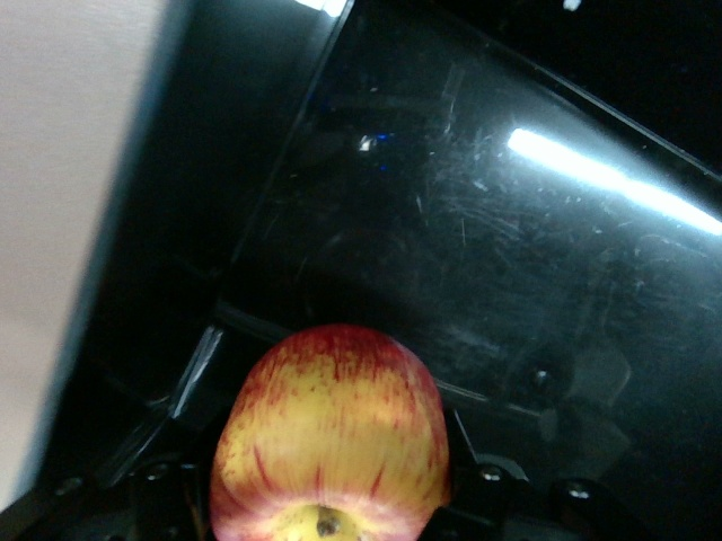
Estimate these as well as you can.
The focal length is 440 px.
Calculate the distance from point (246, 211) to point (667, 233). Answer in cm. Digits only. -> 17.2
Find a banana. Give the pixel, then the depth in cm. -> Banana not found
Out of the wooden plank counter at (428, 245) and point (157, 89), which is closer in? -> No wooden plank counter visible
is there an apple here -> Yep
